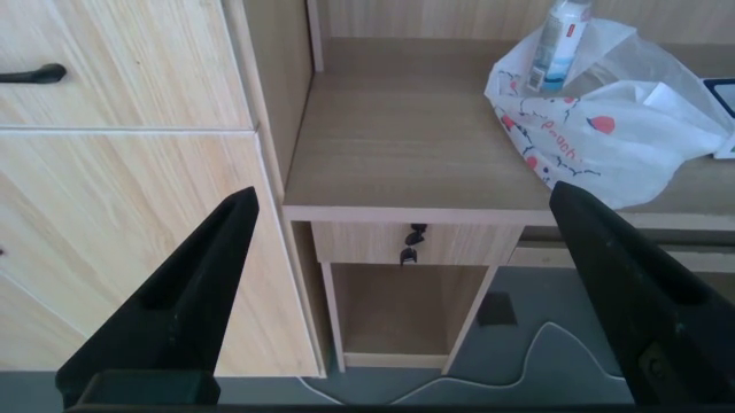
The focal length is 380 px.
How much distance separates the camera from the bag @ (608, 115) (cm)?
approximately 42.2 cm

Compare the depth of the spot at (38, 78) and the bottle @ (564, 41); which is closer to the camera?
the spot at (38, 78)

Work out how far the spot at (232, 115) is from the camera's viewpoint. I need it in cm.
approximately 36.4 cm

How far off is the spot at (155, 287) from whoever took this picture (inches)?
approximately 3.4 in

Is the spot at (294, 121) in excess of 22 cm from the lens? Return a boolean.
true

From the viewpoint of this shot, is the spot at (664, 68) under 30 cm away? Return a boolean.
false

